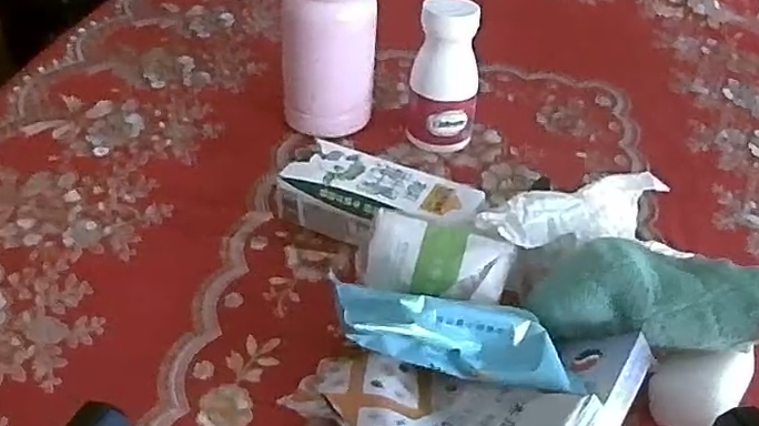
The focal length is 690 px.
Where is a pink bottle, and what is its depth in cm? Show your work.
Pixel: (329, 10)
Edges: (282, 22), (375, 22)
Apparent size = 375 - 282 = 93 px
True size ≈ 6.5 cm
Distance = focal length * true size / apparent size = 690 * 6.5 / 93 = 48.2 cm
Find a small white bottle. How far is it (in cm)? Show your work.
Pixel: (445, 70)
Edges: (411, 72), (478, 76)
Apparent size = sqrt((478 - 411)^2 + (76 - 72)^2) = 67 px
True size ≈ 4.7 cm
Distance = focal length * true size / apparent size = 690 * 4.7 / 67 = 48.4 cm
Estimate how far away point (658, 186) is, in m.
0.404
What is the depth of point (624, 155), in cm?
52.5
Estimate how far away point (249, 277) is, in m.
0.393
